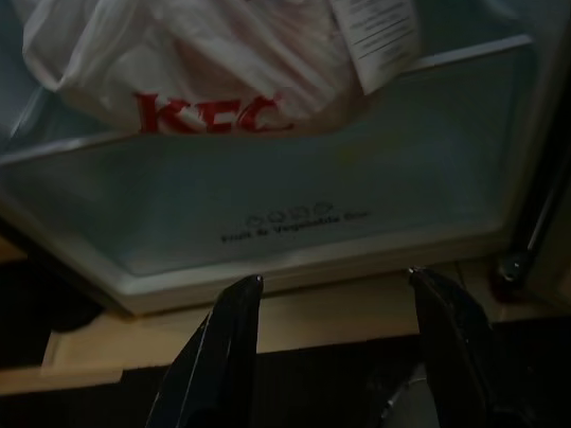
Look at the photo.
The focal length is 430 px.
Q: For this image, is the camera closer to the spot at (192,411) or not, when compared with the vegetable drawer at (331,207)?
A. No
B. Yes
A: B
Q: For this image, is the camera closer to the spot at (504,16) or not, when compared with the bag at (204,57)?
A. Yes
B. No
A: B
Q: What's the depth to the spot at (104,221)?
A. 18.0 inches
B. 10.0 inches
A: A
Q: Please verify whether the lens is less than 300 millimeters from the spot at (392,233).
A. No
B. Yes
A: A
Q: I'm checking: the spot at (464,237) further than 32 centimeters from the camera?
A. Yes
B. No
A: A
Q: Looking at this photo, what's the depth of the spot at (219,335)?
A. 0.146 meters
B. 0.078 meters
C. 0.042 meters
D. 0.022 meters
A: B
